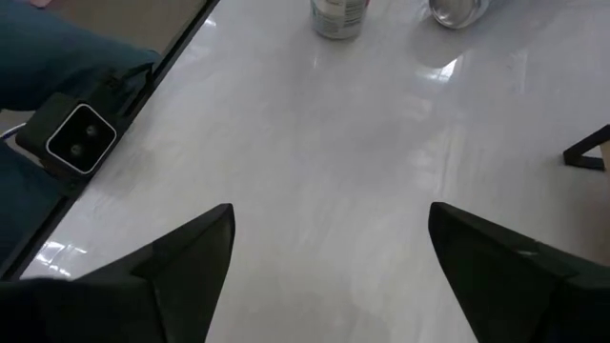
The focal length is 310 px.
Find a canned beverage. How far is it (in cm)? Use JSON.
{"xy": [337, 14], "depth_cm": 29.1}
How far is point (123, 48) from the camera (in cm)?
53.8
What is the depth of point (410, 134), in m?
0.270
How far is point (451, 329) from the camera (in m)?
0.205
